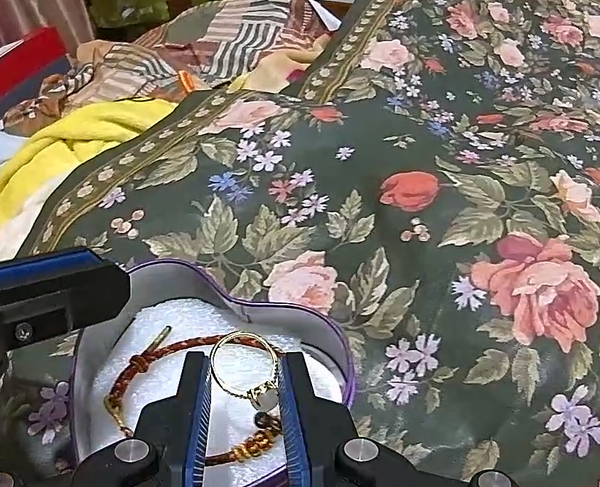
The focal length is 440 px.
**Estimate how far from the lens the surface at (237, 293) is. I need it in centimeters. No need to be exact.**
20cm

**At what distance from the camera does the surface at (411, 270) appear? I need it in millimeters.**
185mm

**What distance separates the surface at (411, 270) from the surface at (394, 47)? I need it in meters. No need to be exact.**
0.34m

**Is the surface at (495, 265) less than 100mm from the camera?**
no

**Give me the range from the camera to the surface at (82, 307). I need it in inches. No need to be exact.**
4in

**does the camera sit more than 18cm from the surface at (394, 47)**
yes

